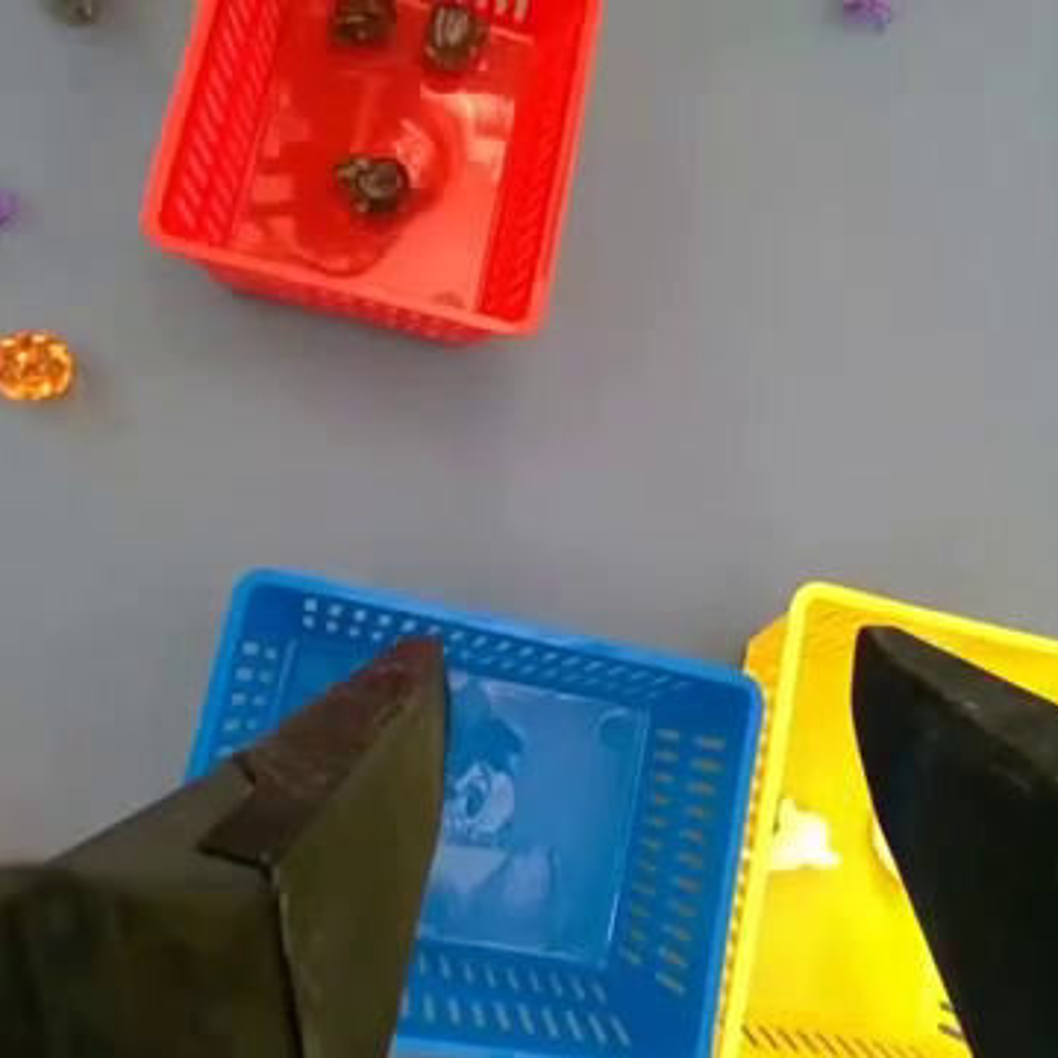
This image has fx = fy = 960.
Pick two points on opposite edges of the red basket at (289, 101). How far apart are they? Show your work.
Real size ≈ 11.4 cm
Edges: (170, 102), (568, 180)
Size in pixels = √((568 − 170)² + (180 − 102)²) = 406 px
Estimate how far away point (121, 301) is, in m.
0.307
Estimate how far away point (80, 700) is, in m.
0.286
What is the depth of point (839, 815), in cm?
33.7
